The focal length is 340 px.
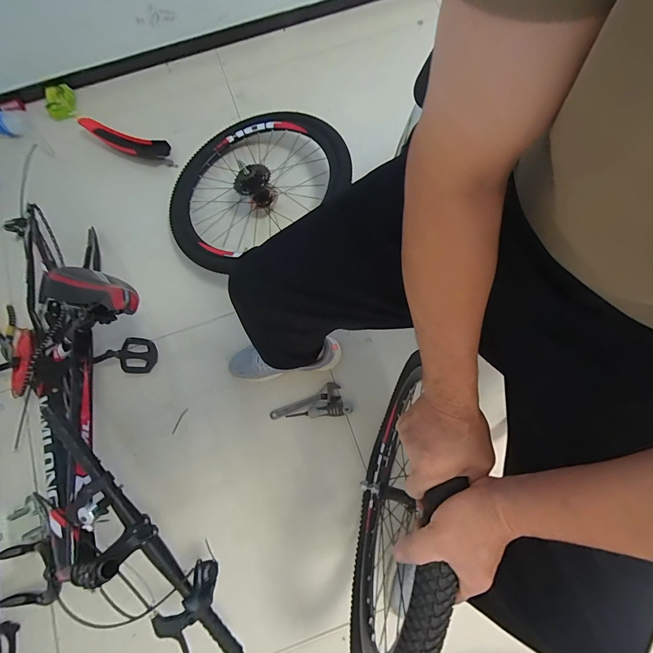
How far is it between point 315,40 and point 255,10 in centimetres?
19.6

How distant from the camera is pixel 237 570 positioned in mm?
770

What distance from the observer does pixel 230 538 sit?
79.6cm

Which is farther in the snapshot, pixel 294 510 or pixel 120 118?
pixel 120 118

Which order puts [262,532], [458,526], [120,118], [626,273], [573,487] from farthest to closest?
[120,118]
[262,532]
[458,526]
[573,487]
[626,273]

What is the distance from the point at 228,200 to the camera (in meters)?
0.95

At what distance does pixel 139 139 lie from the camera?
1024 mm

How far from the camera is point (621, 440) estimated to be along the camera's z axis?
39.8 cm

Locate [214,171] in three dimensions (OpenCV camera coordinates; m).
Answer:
(-0.327, -0.454, 0.989)

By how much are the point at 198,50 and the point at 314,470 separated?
4.361ft

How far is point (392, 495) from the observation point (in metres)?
0.59

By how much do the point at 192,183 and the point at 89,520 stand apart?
0.85 meters

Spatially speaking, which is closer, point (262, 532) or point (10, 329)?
point (262, 532)

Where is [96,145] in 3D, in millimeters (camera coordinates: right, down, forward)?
(-656, -515, 964)

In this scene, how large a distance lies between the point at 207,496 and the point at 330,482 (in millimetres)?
302

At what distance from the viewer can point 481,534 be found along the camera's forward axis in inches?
13.01

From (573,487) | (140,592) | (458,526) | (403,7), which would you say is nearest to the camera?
(573,487)

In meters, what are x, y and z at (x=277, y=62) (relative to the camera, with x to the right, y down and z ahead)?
(-0.157, -0.838, 1.075)

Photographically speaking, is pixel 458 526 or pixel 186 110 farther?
pixel 186 110

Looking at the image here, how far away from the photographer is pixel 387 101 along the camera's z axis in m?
1.28

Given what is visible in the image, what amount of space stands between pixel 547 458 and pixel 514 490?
0.463 ft

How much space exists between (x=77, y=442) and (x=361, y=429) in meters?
0.60

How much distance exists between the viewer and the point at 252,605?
2.444 ft
